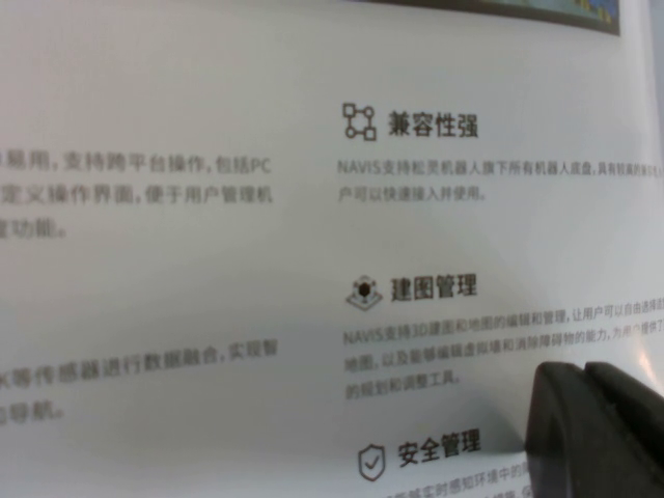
Of the point at 440,336 and the point at 109,224, the shallower in depth is the point at 109,224.
The picture puts the point at 173,370 at a depth of 9.5 cm.
In this image, the depth of the point at 367,58 is roughly 11.4 cm.
